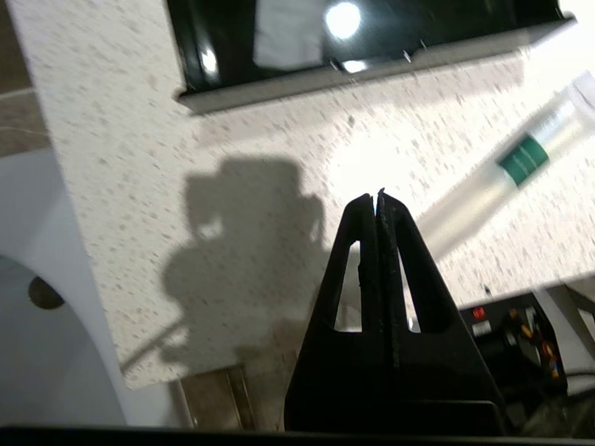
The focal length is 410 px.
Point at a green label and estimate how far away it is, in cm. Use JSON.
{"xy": [527, 157], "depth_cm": 26.3}
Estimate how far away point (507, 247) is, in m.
0.276
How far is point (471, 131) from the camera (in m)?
0.268
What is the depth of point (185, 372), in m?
0.272
